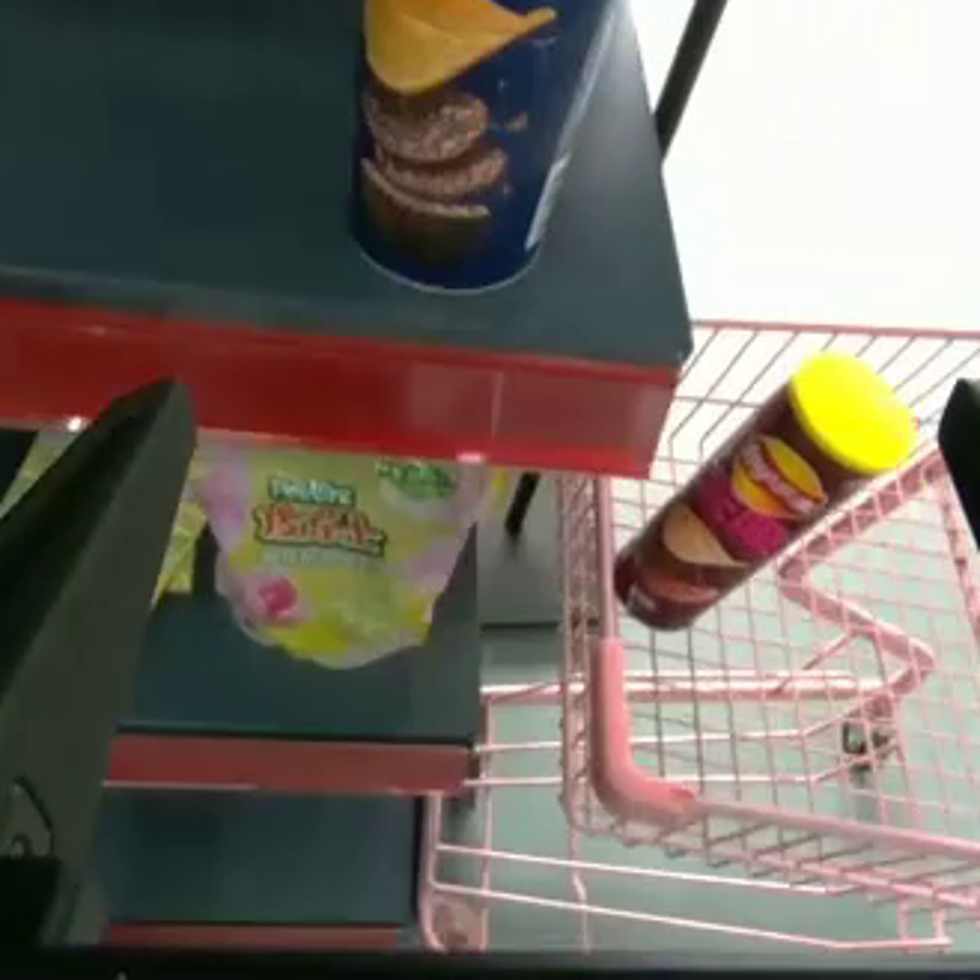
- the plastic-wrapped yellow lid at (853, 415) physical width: 66 mm.
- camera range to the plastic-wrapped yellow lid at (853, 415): 486 mm.
